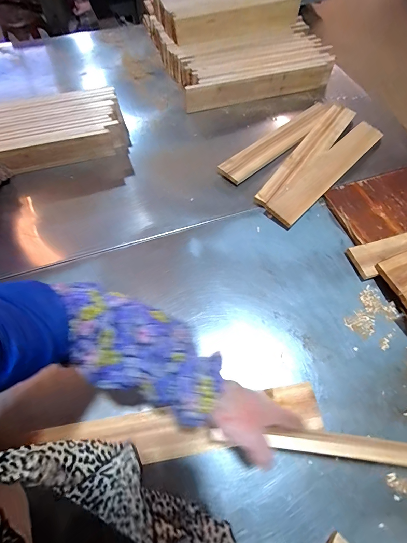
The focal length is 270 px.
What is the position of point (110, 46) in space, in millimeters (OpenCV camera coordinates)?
(-352, -846, 1023)

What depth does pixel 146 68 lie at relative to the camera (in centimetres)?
100.5

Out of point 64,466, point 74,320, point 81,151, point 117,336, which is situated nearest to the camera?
point 64,466

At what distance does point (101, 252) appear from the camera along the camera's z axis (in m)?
0.647

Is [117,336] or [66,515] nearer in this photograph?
[117,336]

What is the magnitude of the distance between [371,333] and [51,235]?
80.4cm

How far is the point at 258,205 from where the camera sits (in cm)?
71.2

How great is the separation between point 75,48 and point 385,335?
1472 millimetres

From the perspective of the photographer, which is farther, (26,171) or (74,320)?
(26,171)

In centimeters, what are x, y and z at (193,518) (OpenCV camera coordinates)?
(-0.9, 23.5, 25.8)

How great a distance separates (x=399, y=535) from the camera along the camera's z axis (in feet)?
1.386

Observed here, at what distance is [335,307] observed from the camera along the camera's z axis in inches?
22.99

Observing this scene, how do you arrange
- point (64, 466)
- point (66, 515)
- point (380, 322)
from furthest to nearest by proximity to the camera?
point (380, 322)
point (66, 515)
point (64, 466)

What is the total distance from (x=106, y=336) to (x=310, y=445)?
303 mm

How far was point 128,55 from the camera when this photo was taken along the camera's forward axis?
3.316ft

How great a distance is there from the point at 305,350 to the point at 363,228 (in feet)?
1.138

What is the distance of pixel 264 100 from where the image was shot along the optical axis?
2.888 ft

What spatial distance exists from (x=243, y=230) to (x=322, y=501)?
0.537 metres

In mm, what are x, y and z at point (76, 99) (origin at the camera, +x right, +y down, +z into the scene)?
(-369, -501, 791)

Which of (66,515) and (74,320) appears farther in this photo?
(66,515)

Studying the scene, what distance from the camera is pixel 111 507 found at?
0.239 meters

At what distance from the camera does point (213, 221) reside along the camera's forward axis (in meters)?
0.692

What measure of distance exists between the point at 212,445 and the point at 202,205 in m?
0.538
